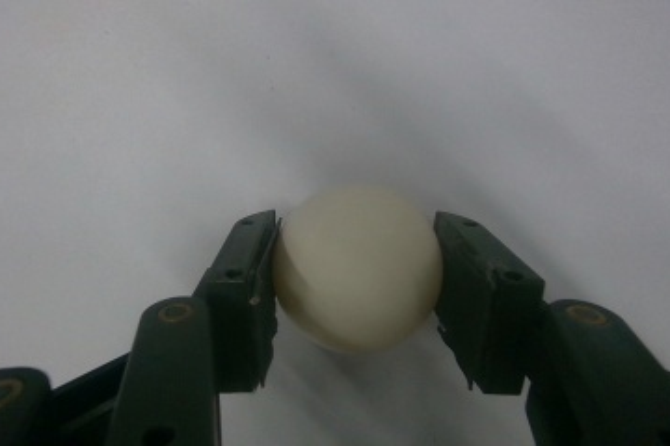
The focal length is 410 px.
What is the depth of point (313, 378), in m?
0.115
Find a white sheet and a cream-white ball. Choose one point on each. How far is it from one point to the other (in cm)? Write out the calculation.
White sheet: at (107, 112), depth ≈ 12.6 cm
Cream-white ball: at (358, 268), depth ≈ 8.5 cm
Gap in the image plane ≈ 8.6 cm
Depth gap = 12.6 − 8.5 = 4.1 cm
Distance = √(gap in the image plane² + depth gap²) = √(8.6² + 4.1²) = 9.5 cm
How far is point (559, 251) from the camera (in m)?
0.122
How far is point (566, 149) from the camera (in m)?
0.127
